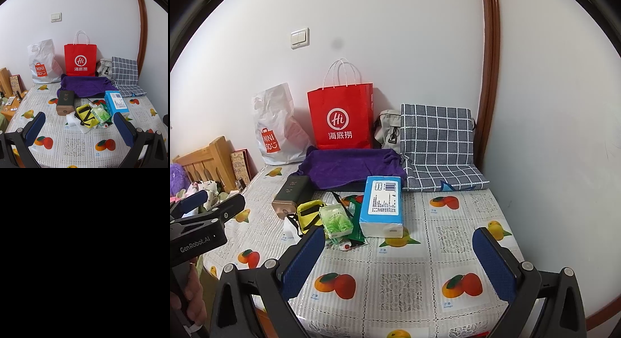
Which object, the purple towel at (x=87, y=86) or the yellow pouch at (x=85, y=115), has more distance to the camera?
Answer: the purple towel
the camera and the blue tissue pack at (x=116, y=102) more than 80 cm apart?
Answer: no
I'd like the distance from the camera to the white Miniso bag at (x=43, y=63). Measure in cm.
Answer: 46.8 cm
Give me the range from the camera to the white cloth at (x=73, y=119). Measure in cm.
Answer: 30.2 cm
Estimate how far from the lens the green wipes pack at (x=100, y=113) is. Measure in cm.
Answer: 30.9 cm
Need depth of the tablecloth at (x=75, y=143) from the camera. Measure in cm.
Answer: 24.8 cm
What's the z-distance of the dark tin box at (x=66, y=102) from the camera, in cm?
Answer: 35.2 cm
